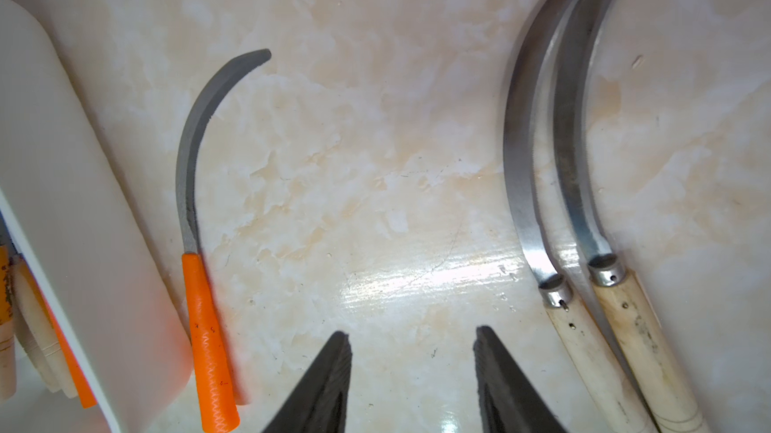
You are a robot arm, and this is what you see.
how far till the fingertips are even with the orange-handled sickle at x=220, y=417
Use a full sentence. In the pointing direction, the distance still to close between the jaws and the orange-handled sickle at x=220, y=417 is 7.7 cm.
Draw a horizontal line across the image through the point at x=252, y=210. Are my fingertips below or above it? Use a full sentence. The fingertips appear below the point at x=252, y=210 in the image.
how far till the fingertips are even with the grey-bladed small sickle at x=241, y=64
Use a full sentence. In the pointing direction, the distance still to close between the jaws and the grey-bladed small sickle at x=241, y=64 is 15.4 cm.
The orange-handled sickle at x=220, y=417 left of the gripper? yes
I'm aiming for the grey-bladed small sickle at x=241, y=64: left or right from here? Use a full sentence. To bring the tool in line with the grey-bladed small sickle at x=241, y=64, nudge it left.
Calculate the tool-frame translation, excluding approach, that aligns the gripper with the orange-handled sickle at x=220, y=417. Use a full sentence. To center the orange-handled sickle at x=220, y=417 on the tool axis, the gripper moves 16.3 cm left and 19.3 cm down.
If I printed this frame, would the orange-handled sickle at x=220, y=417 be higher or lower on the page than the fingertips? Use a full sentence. The orange-handled sickle at x=220, y=417 is lower in the frame.
